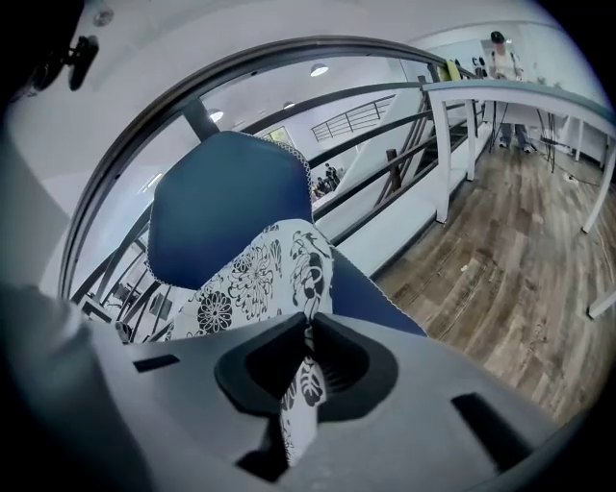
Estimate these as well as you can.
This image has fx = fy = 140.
(1) Distance from the spot at pixel (367, 134) to the spot at pixel (311, 289), in m?
Solution: 0.502 m.
(2) Distance from the spot at pixel (437, 294) to the spot at pixel (347, 339), in m?
Solution: 0.573 m.
(3) Distance from the spot at pixel (212, 146) to the spot at pixel (225, 340), in m?
Solution: 0.307 m.
(4) If I'm looking through this camera, how far away is the spot at pixel (311, 289), in m?
Solution: 0.113 m.
(5) How far into the scene is the spot at pixel (437, 294), counting from the camera, in m?
Solution: 0.409 m.
(6) Hey, which is nearer the camera, the spot at pixel (212, 146) or the spot at pixel (379, 340)?
Solution: The spot at pixel (379, 340).
(7) How far is the spot at pixel (367, 134) from where the picture was taken, in m?
Solution: 0.378 m.
(8) Depth estimate for the spot at pixel (347, 339), please. [m]
Solution: 0.067 m.
